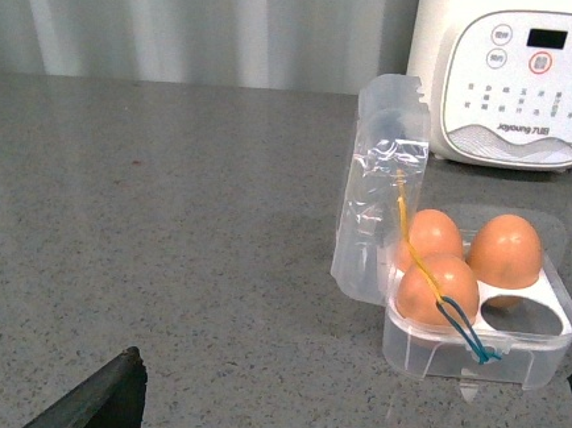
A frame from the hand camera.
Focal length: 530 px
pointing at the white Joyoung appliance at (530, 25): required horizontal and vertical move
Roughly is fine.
178 mm right and 19 mm up
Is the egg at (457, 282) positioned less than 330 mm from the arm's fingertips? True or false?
true
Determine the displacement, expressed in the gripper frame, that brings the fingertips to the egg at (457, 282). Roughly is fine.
67 mm right, 77 mm down and 151 mm forward
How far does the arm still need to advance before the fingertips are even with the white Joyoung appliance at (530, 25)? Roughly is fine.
407 mm
